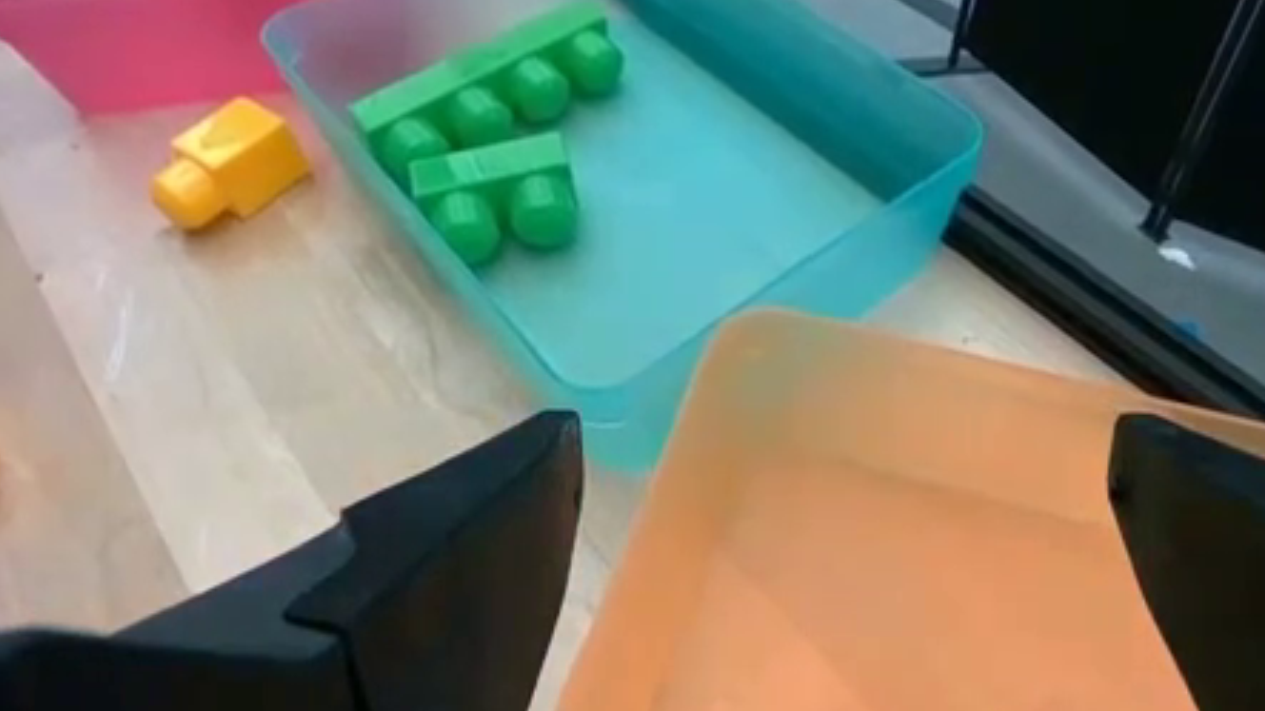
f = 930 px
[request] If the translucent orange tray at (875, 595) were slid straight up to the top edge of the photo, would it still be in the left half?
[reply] no
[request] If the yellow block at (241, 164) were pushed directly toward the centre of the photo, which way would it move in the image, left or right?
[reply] right
